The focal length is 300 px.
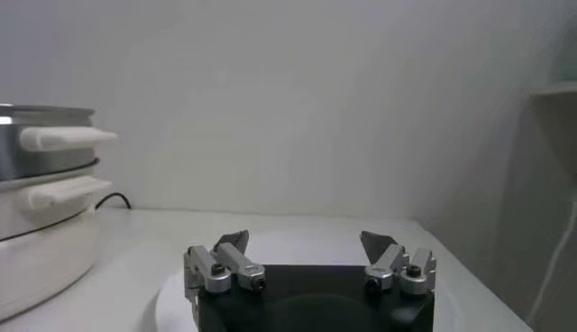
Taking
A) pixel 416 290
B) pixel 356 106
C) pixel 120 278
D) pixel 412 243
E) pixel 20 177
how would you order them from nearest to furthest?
pixel 416 290 → pixel 20 177 → pixel 120 278 → pixel 412 243 → pixel 356 106

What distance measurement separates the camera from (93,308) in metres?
0.327

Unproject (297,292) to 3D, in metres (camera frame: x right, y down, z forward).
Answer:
(0.003, 0.058, 0.141)

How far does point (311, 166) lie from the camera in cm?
64.6

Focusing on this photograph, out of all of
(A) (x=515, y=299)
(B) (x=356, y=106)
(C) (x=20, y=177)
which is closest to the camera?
(C) (x=20, y=177)

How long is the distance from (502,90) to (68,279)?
0.785 meters

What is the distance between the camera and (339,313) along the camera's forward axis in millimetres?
126

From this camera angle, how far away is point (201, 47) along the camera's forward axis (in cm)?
60.6

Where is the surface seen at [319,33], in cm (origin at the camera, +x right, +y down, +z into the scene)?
(5.5, -26.8, 58.9)

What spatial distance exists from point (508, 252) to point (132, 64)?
91.2cm

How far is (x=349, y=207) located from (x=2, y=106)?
57.0cm

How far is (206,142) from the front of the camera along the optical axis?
2.121 ft

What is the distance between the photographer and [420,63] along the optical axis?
0.591m

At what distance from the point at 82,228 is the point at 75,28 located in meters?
0.476

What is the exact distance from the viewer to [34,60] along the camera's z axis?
63.8cm

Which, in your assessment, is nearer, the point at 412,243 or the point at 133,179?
the point at 412,243

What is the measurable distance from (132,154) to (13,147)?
0.381 meters

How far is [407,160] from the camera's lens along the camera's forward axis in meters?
0.632

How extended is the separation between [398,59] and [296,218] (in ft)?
1.270

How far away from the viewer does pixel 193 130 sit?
25.31 inches

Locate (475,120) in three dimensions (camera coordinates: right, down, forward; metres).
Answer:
(0.377, -0.100, 0.609)

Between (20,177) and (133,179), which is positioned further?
(133,179)
